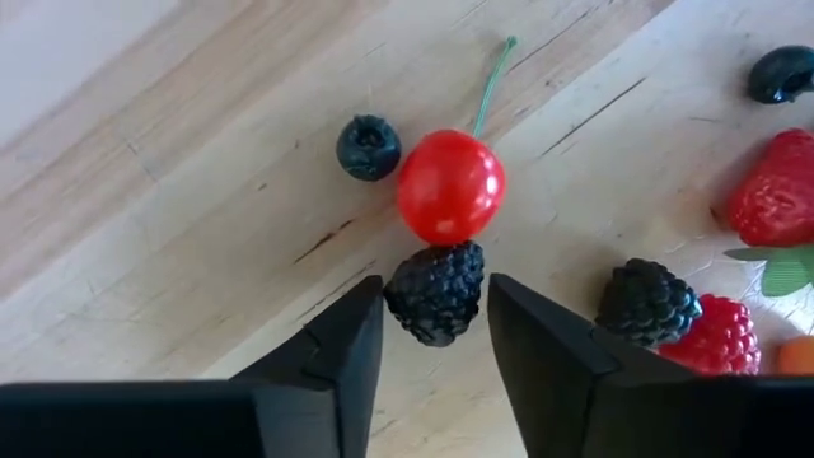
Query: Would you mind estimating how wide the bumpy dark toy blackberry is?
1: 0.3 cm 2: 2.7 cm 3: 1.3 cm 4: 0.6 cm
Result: 2: 2.7 cm
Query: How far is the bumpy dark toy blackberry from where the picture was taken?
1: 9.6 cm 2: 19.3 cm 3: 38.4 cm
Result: 1: 9.6 cm
